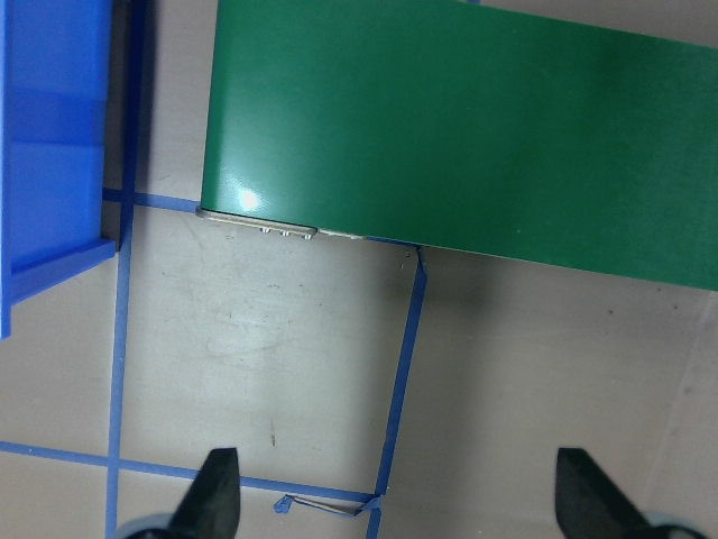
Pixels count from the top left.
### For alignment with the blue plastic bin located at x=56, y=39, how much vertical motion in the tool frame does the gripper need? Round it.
18 cm up.

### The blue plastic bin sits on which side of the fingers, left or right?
Left.

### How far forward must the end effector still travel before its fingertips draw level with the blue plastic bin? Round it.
The blue plastic bin is 17 cm ahead.

